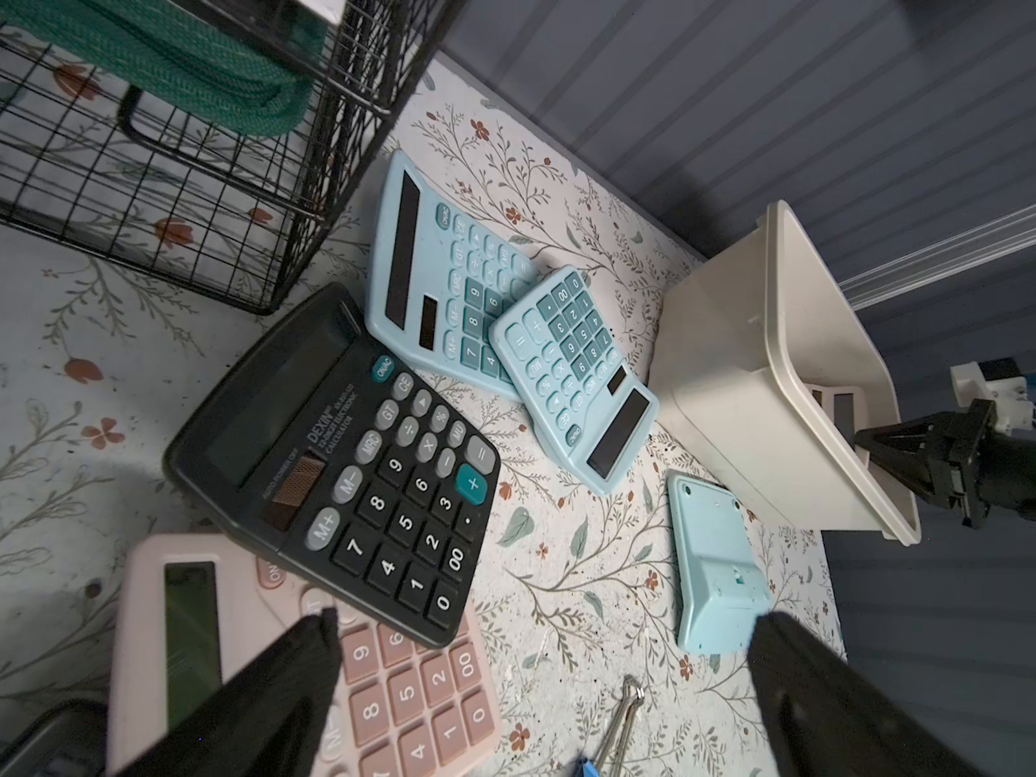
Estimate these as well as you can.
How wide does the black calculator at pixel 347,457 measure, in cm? about 15 cm
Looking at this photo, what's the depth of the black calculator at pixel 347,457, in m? about 0.21 m
